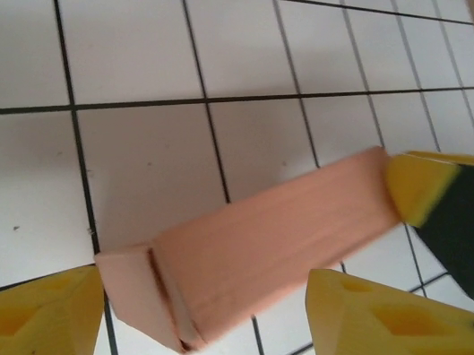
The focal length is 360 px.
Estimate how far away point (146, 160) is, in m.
0.243
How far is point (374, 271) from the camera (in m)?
0.320
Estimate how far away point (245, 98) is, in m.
0.295
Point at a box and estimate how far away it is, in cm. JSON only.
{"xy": [184, 286], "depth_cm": 12.3}
